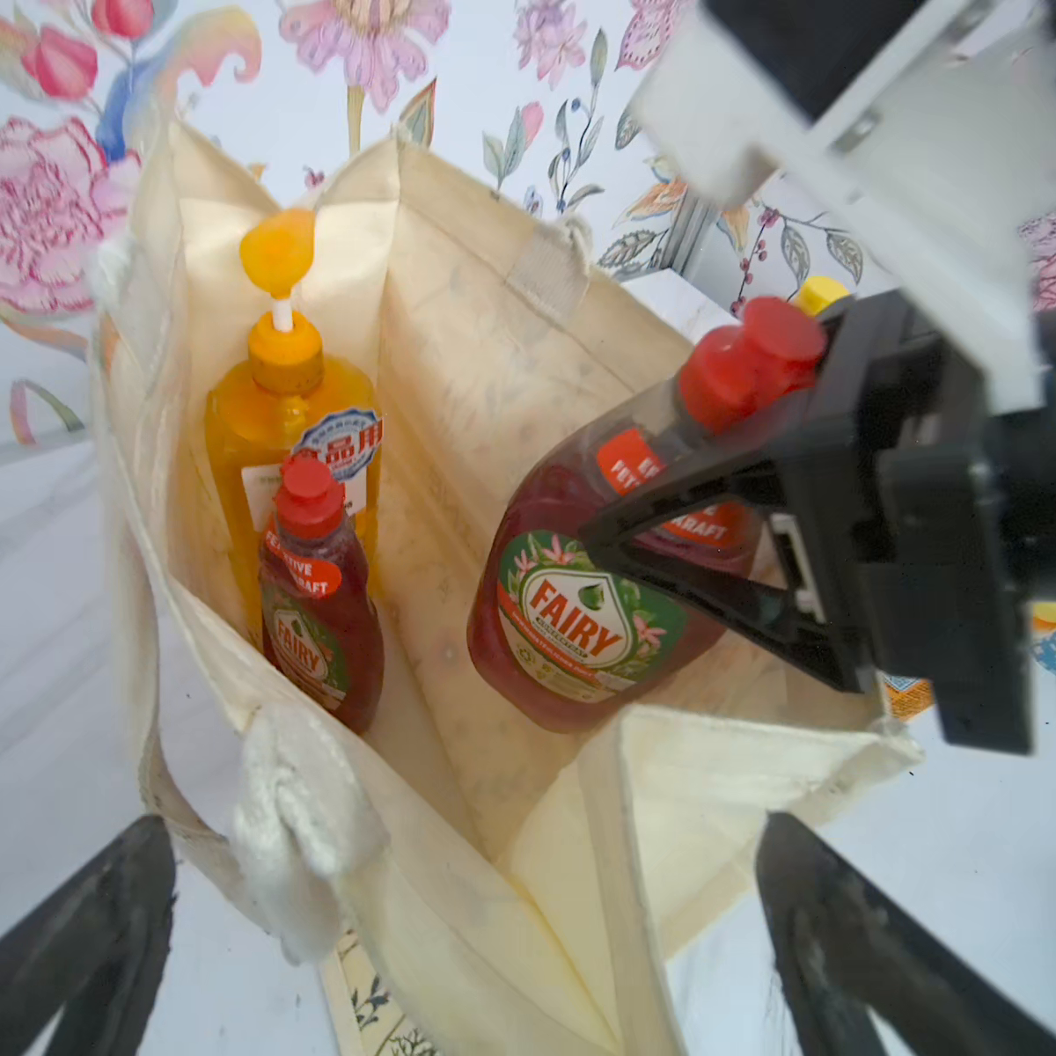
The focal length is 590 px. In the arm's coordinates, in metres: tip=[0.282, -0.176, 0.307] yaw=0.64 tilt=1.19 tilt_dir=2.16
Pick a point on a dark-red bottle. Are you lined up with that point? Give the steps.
Dark-red bottle: at (573, 613)
Where the gripper would land if lowered vertically: (400, 1002)
Error right in the image ≈ 0.047 m
Error up in the image ≈ 0.092 m
Image right, in the arm's axes = (cos(yaw), sin(yaw)) = (cos(0.64), sin(0.64)) = (0.802, 0.597)
Image up, in the arm's axes = (-sin(yaw), cos(yaw)) = (-0.597, 0.802)
Move = error right × image right + error up × image up = 0.047 × (0.802, 0.597) + 0.092 × (-0.597, 0.802) = (-0.017, 0.102) m
Target = tip + move = (0.282, -0.176) + (-0.017, 0.102) = (0.265, -0.074) m
Distance to move = √((-0.017)² + 0.102²) = 0.103 m
Lined up (within 0.02 m)? 0.103 ≥ 0.02, so no
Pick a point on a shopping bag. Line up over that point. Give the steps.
Shopping bag: at (482, 302)
Where the gripper would land if lowered vertically: (400, 1002)
Error right in the image ≈ 0.013 m
Error up in the image ≈ 0.231 m
Image right, in the arm's axes = (cos(yaw), sin(yaw)) = (cos(0.64), sin(0.64)) = (0.802, 0.597)
Image up, in the arm's axes = (-sin(yaw), cos(yaw)) = (-0.597, 0.802)
Move = error right × image right + error up × image up = 0.013 × (0.802, 0.597) + 0.231 × (-0.597, 0.802) = (-0.127, 0.193) m
Target = tip + move = (0.282, -0.176) + (-0.127, 0.193) = (0.155, 0.017) m
Distance to move = √((-0.127)² + 0.193²) = 0.231 m
Already lined up (within 0.02 m)? 0.231 ≥ 0.02, so no
